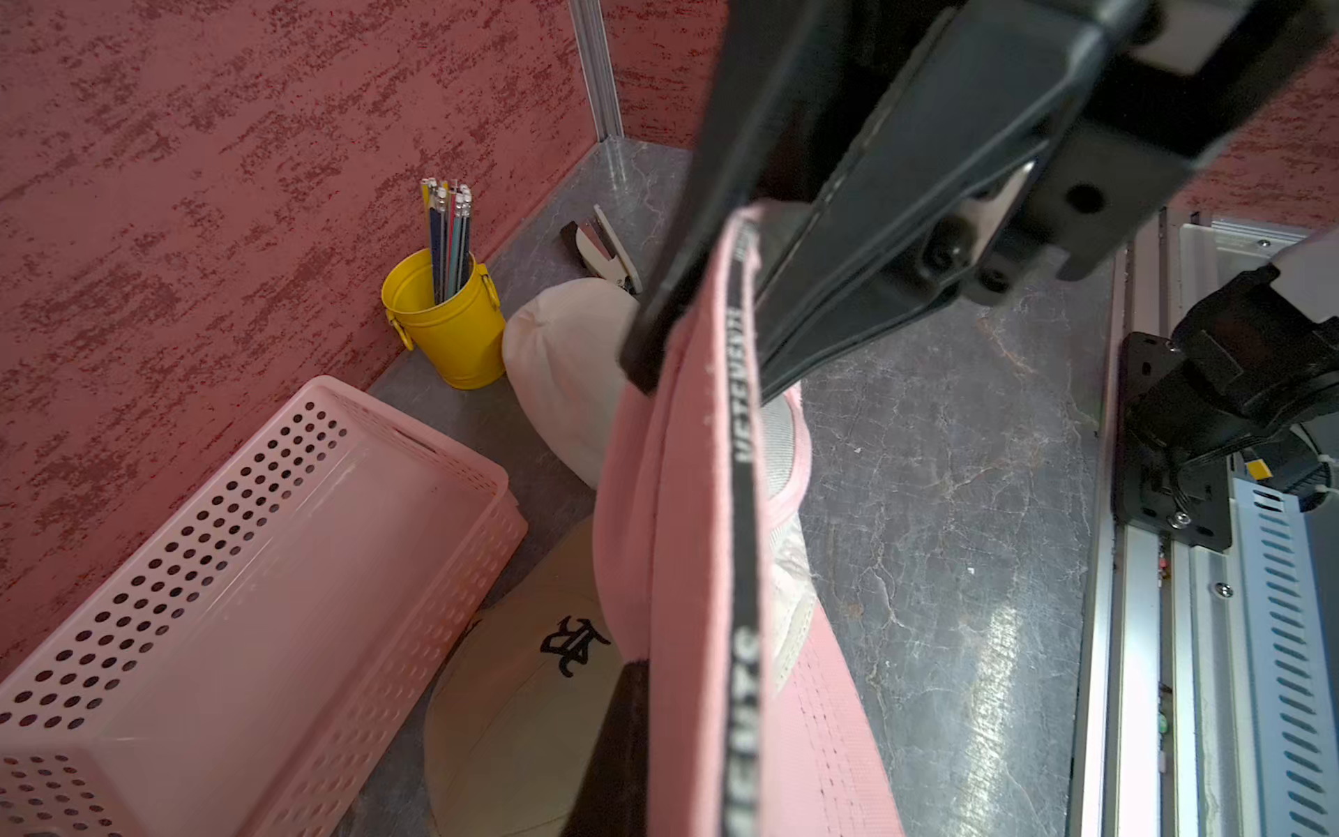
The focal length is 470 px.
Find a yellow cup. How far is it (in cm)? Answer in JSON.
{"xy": [453, 329], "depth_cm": 47.0}
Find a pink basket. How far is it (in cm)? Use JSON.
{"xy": [206, 710], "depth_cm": 38.6}
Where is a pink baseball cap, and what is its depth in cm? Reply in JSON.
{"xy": [736, 754], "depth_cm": 4.3}
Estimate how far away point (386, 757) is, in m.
0.359
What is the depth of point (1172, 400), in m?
0.375
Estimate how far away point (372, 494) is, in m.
0.475
